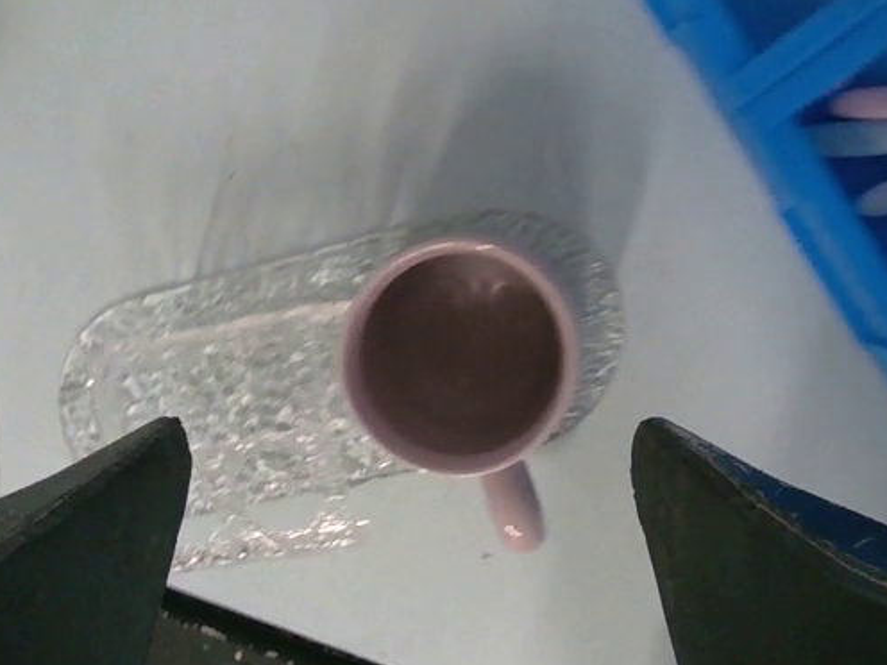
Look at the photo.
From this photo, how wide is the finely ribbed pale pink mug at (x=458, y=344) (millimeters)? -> About 87 millimeters.
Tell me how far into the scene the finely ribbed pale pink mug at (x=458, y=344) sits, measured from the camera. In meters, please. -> About 0.368 meters.
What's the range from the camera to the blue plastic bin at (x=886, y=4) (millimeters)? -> About 236 millimeters.
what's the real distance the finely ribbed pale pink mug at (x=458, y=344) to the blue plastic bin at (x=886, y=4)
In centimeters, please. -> About 21.0 centimeters.
